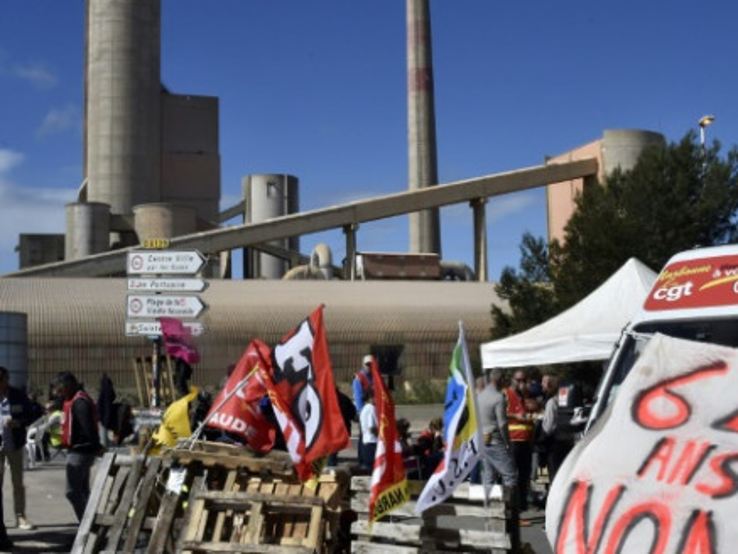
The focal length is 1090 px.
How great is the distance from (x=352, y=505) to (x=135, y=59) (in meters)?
54.9

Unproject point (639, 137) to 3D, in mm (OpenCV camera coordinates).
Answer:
(13173, -6790, 53205)

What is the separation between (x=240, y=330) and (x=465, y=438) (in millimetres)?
35590

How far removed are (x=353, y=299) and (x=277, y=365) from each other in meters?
37.3

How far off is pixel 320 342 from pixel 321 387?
35 centimetres

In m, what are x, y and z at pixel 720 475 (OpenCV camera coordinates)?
(1.88, 1.06, 5.80)

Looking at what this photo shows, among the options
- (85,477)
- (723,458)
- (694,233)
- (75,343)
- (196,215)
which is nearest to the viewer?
(723,458)

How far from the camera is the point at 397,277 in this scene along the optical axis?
183 ft

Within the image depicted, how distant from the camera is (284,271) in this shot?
68.1 m

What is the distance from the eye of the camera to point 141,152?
197 feet

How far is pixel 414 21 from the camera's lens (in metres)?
62.0

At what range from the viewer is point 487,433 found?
11.9m

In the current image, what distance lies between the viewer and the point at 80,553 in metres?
8.90

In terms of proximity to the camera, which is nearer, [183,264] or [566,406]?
[566,406]

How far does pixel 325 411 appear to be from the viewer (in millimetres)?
8330

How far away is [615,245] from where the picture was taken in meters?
26.2

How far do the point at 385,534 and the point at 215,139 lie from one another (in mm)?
58314

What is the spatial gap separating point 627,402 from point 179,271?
25.5ft

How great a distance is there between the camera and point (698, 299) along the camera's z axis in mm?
7421

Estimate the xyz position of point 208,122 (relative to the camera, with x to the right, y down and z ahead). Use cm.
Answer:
(-932, -898, 6396)

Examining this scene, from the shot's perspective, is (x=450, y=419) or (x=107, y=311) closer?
(x=450, y=419)

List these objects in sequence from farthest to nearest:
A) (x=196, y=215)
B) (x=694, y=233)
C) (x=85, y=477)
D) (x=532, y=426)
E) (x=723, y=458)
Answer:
1. (x=196, y=215)
2. (x=694, y=233)
3. (x=532, y=426)
4. (x=85, y=477)
5. (x=723, y=458)

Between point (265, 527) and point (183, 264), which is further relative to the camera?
point (183, 264)
